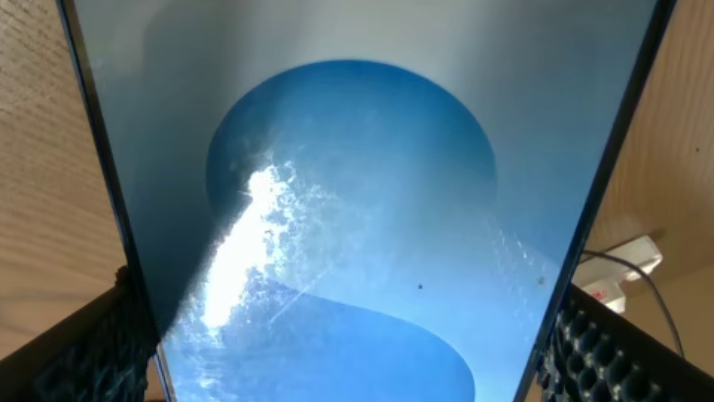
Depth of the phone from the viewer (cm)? 6.3 cm
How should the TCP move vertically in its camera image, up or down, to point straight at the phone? Up
